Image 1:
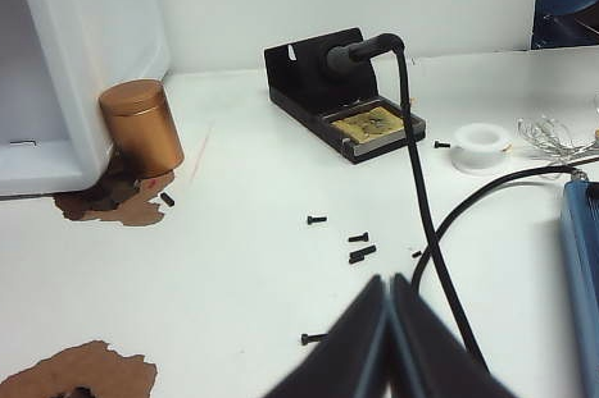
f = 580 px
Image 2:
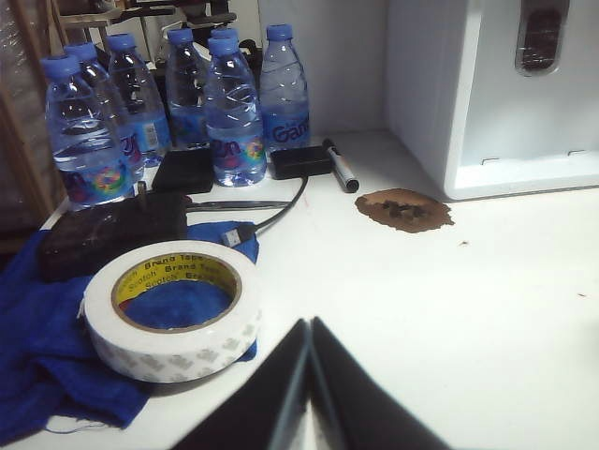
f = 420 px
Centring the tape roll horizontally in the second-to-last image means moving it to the left.
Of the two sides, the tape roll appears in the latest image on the left.
